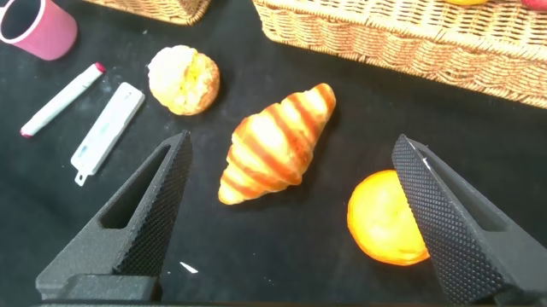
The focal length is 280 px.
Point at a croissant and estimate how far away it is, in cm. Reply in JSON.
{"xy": [273, 146], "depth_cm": 24.8}
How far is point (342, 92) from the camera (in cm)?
29.0
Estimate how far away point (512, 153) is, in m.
0.234
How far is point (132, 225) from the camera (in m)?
0.078
